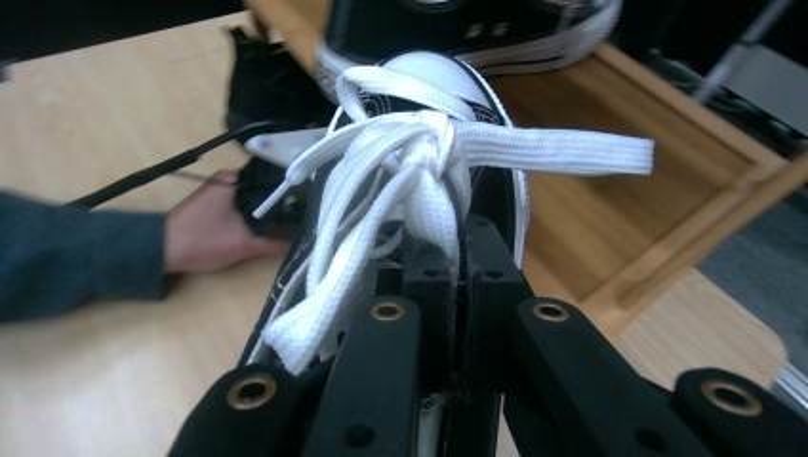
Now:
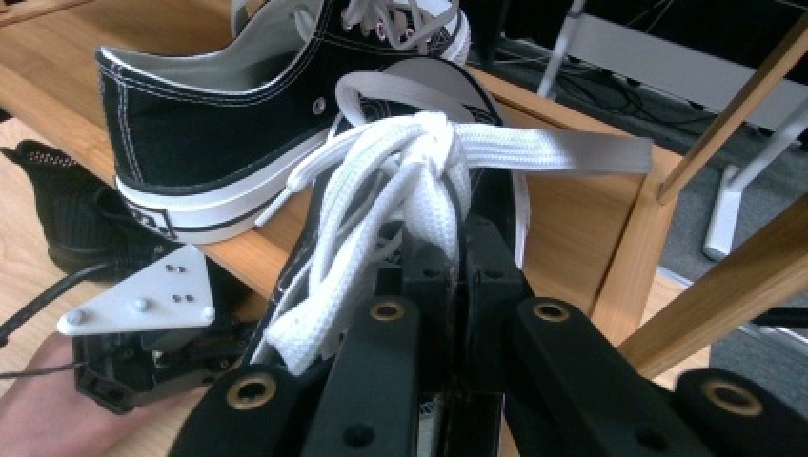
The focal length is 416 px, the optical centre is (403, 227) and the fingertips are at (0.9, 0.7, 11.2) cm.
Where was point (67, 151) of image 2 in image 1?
[277, 31]
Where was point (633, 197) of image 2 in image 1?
[723, 182]
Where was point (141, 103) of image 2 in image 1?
out of view
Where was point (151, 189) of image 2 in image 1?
[346, 54]
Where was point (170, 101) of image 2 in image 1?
out of view
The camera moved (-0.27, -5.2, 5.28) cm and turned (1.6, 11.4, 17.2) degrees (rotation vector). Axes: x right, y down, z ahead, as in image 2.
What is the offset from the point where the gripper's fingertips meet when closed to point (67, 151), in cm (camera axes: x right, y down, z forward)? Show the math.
In image 1: (277, 31)
Lens distortion: small
With the camera's turn undone = (277, 31) rotated by (-1.6, -11.4, -17.2) degrees = (125, 89)
Parallax in y = 89 − 151 = -62 px
Pixels from centre = 89 − 227 = -138 px
Depth = (focal length × move down − pixels from centre × move ahead) / parallax = (416 × (-5.2) − (-138) × 5.28) / (-62) = (-2163.2 − (-728.64)) / (-62) = -1434.56 / (-62) = 23.1 cm
Right of the camera ≈ -18.9 cm
Down from the camera ≈ -4.3 cm
Offset = (right, down, depth) − fingertips = (-18.9, -4.3, 23.1) − (0.9, 0.7, 11.2) = (-19.8, -5.0, 11.9) cm
Would closing now pinch that exact spot? no
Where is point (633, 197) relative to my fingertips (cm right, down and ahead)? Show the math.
In image 1: (723, 182)
Lens distortion: small
With the camera's turn undone = (723, 182) rotated by (-1.6, -11.4, -17.2) degrees = (586, 128)
Parallax in y = 128 − 197 = -69 px
Pixels from centre = 128 − 227 = -99 px
Depth = (focal length × move down − pixels from centre × move ahead) / parallax = (416 × (-5.2) − (-99) × 5.28) / (-69) = (-2163.2 − (-522.72)) / (-69) = -1640.48 / (-69) = 23.8 cm
Right of the camera ≈ 13.3 cm
Down from the camera ≈ -1.8 cm
Offset = (right, down, depth) − fingertips = (13.3, -1.8, 23.8) − (0.9, 0.7, 11.2) = (12.4, -2.5, 12.6) cm
Would closing now pinch that exact spot? no
